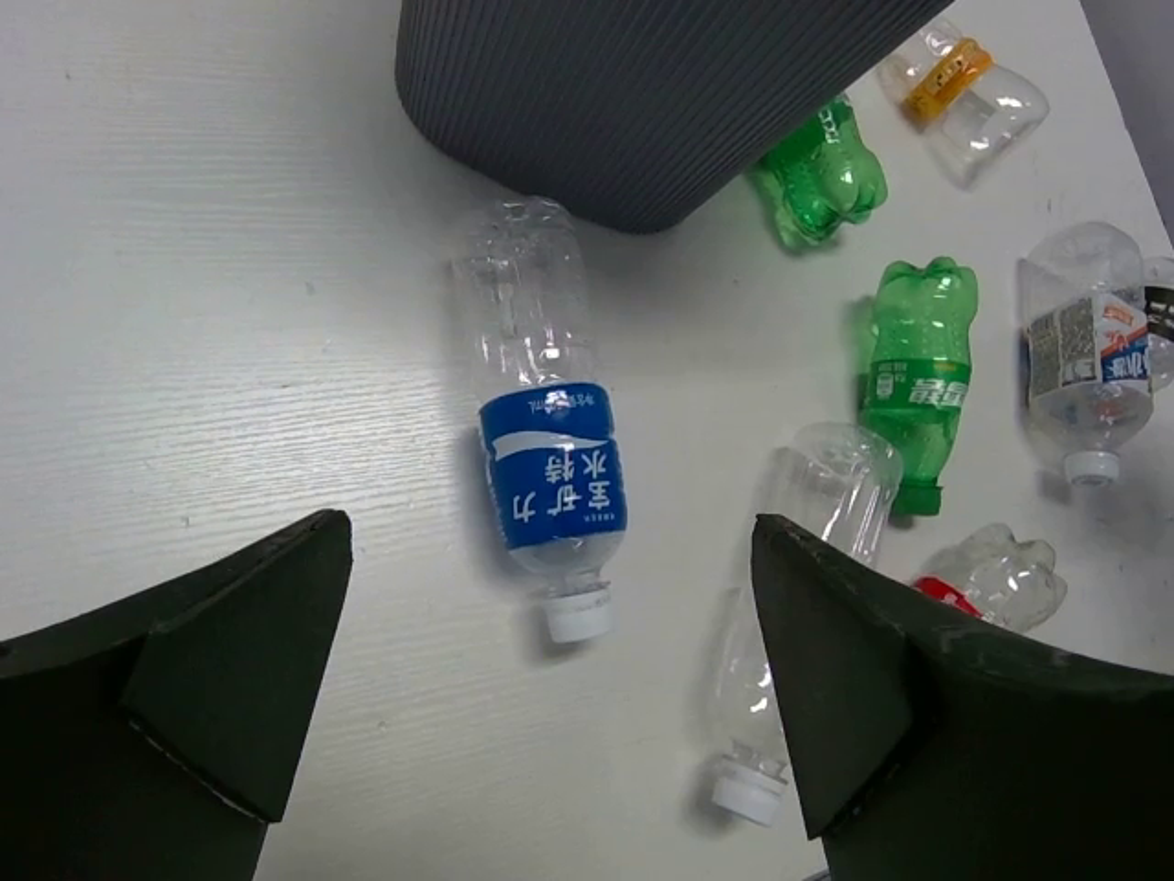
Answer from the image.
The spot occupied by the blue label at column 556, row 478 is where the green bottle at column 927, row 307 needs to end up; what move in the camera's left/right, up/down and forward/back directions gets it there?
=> left 22.2 centimeters; down 9.8 centimeters; back 12.5 centimeters
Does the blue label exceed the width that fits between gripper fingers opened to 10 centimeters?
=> no
